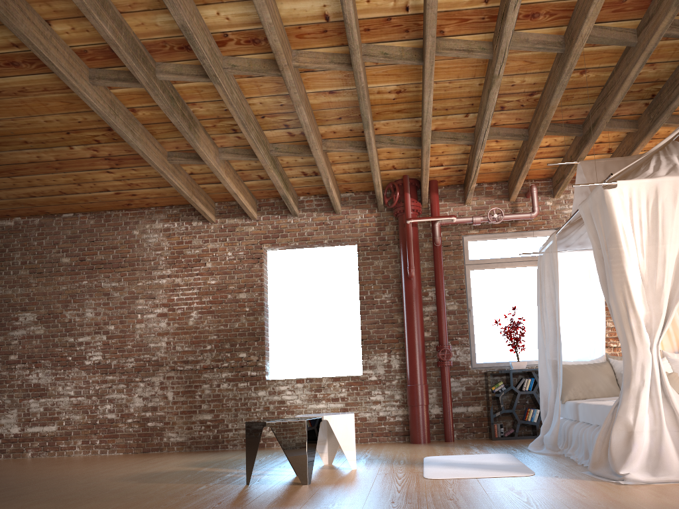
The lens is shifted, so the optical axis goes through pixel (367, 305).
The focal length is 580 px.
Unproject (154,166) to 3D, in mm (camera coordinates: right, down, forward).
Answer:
(-2328, -1499, 6331)

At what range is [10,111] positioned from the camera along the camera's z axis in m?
5.62

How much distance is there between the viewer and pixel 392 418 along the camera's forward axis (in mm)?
7564

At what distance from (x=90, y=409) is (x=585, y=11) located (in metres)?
7.36

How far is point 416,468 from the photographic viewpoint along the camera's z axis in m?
5.06

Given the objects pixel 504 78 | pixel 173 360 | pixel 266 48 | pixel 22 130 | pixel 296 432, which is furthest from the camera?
pixel 173 360

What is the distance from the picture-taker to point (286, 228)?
803cm

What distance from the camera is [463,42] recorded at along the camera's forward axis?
4857 mm

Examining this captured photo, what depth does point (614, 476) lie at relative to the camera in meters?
3.95

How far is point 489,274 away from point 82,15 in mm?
5396

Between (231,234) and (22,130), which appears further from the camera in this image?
(231,234)

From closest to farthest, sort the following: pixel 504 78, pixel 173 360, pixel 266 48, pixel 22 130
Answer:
pixel 266 48
pixel 504 78
pixel 22 130
pixel 173 360

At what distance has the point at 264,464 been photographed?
19.3 ft

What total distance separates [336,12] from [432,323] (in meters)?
4.21

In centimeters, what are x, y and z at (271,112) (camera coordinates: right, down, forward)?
(-98, -193, 586)

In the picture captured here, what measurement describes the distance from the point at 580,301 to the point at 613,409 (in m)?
2.33

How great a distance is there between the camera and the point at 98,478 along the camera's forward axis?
5441 mm

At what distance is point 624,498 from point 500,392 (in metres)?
3.85

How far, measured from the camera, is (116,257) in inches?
322

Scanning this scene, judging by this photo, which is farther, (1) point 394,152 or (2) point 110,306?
(2) point 110,306

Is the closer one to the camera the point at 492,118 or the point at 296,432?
the point at 296,432

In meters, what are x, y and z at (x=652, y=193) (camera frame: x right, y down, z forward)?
(2.03, -0.80, 4.18)

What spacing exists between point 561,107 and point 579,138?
2.14ft
